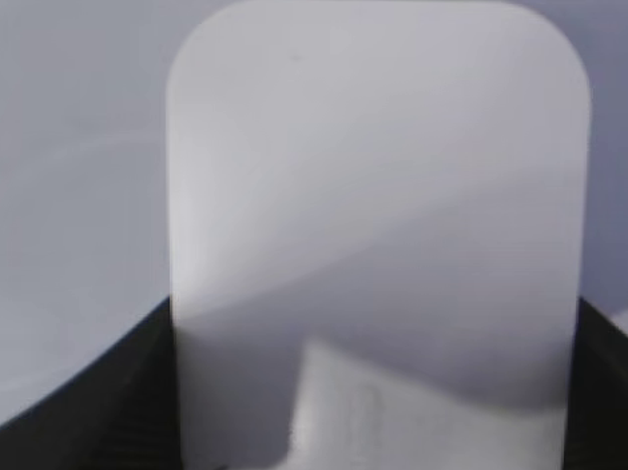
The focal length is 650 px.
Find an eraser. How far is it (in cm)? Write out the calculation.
Position in the image: (373, 191)
Opposite edges: (170, 267), (579, 267)
Size in pixels = 579 - 170 = 409 px
Actual size ~ 6.1 cm
Depth = focal length * actual size / size in pixels = 650 * 6.1 / 409 = 9.7 cm
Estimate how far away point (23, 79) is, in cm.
13.4
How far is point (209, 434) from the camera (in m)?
0.10
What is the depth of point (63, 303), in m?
0.15
